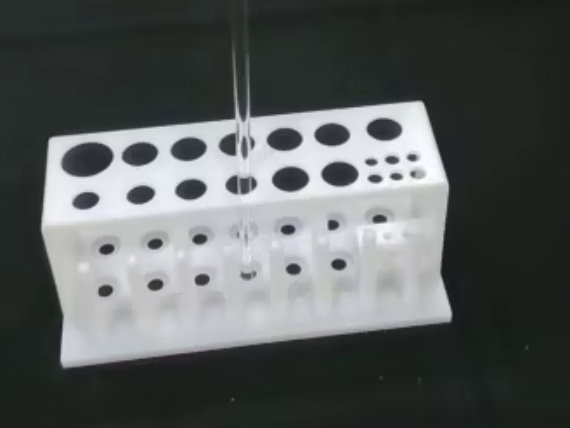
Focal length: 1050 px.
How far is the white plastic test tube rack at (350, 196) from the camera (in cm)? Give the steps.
Real span ≈ 22.7 cm
Opposite edges: (49, 253), (446, 206)
Apparent span = √((446 - 49)² + (253 - 206)²) = 400 px
Distance = focal length × real span / apparent span = 1050 × 22.7 / 400 = 59.6 cm
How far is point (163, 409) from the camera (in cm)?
59.4
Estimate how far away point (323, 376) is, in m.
0.608
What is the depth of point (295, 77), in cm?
80.1
